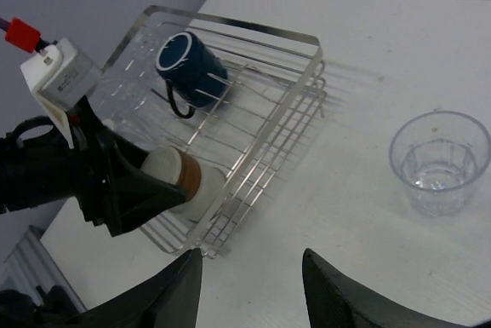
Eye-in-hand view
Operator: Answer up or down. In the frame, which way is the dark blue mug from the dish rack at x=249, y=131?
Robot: up
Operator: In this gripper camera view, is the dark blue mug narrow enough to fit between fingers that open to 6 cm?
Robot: No.
